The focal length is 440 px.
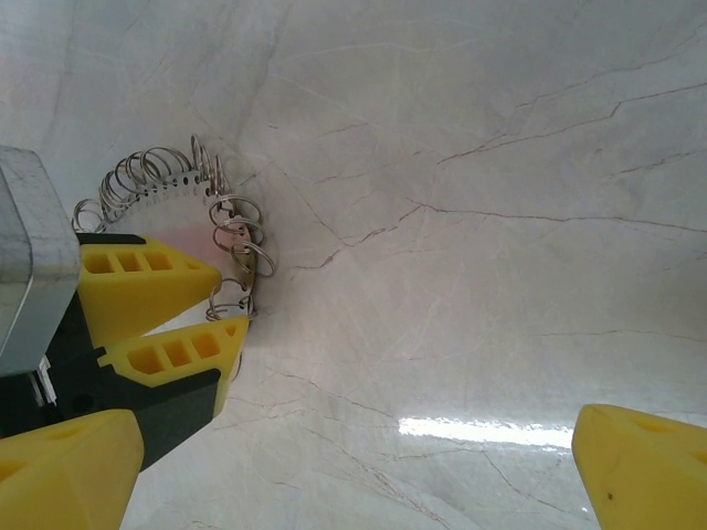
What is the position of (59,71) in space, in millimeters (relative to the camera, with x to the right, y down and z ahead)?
(-195, -132, 290)

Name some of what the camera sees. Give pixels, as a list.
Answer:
- ring plate (166, 188)

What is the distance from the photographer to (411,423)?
0.163 meters

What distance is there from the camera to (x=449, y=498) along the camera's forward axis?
0.516 ft

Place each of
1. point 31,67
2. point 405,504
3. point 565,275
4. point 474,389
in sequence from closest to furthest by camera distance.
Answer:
point 565,275 < point 474,389 < point 405,504 < point 31,67

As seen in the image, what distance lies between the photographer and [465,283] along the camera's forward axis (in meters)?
0.142

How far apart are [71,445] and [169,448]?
101 millimetres

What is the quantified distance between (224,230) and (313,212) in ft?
0.184

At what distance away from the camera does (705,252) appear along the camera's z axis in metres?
0.104

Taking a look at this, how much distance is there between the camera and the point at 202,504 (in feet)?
0.854

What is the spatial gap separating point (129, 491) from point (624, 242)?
133mm

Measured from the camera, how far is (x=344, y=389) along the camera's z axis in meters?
0.180

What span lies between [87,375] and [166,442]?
0.143ft

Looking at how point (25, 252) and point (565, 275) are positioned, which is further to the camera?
point (565, 275)

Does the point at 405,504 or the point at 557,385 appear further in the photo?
the point at 405,504

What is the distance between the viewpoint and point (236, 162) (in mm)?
199

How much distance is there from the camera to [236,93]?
192mm

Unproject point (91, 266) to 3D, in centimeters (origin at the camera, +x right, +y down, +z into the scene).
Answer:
(-9.8, 0.0, 16.4)
